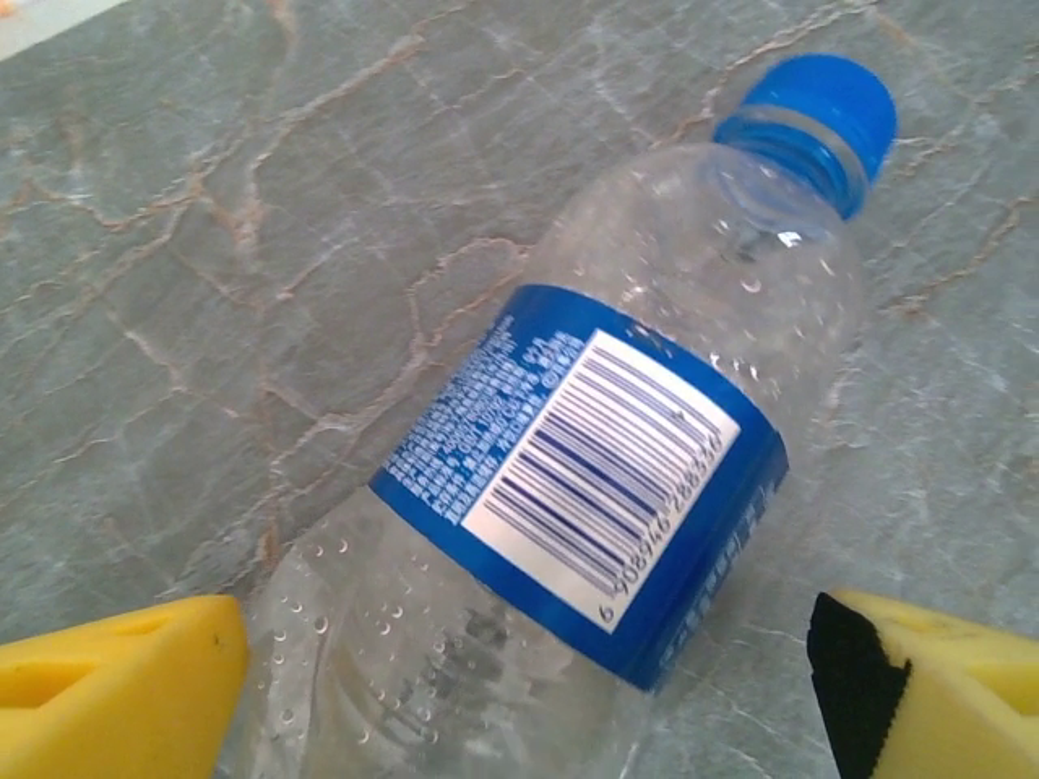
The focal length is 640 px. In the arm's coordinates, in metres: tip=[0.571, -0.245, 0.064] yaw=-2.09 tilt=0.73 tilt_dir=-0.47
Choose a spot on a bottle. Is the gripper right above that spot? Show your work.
Bottle: at (569, 507)
Where the gripper would land: (519, 627)
Offset right in the picture: about 0.008 m
Offset up in the picture: about 0.016 m
Picture right, in the arm's axes = (cos(yaw), sin(yaw)) = (cos(-2.09), sin(-2.09)) = (-0.496, -0.868)
Picture up, in the arm's axes = (-sin(yaw), cos(yaw)) = (0.868, -0.496)
Move = offset right * picture right + offset up * picture up = 0.008 * (-0.496, -0.868) + 0.016 * (0.868, -0.496) = (0.010, -0.015) m
Goal = tip + move = (0.571, -0.245) + (0.010, -0.015) = (0.581, -0.260) m
Distance to move = sqrt(0.010^2 + (-0.015)^2) = 0.018 m
Lined up (within 0.02 m)? 0.018 < 0.02, so yes
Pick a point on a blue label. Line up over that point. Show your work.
Blue label: at (590, 469)
Where the gripper would land: (519, 627)
Offset right in the picture: about 0.011 m
Offset up in the picture: about 0.020 m
Picture right, in the arm's axes = (cos(yaw), sin(yaw)) = (cos(-2.09), sin(-2.09)) = (-0.496, -0.868)
Picture up, in the arm's axes = (-sin(yaw), cos(yaw)) = (0.868, -0.496)
Move = offset right * picture right + offset up * picture up = 0.011 * (-0.496, -0.868) + 0.020 * (0.868, -0.496) = (0.012, -0.019) m
Goal = tip + move = (0.571, -0.245) + (0.012, -0.019) = (0.583, -0.264) m
Distance to move = sqrt(0.012^2 + (-0.019)^2) = 0.022 m
Lined up before moving (within 0.02 m)? 0.022 >= 0.02, so no
